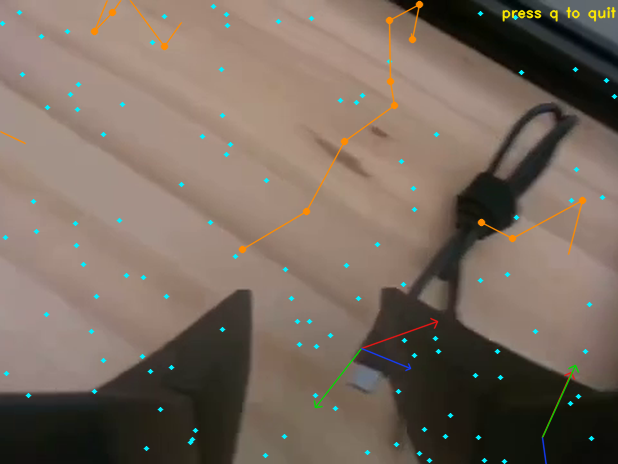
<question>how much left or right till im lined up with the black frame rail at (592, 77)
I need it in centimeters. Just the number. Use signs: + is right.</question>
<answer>+12.3</answer>
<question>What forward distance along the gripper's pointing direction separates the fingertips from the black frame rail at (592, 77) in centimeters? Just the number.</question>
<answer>9.4</answer>
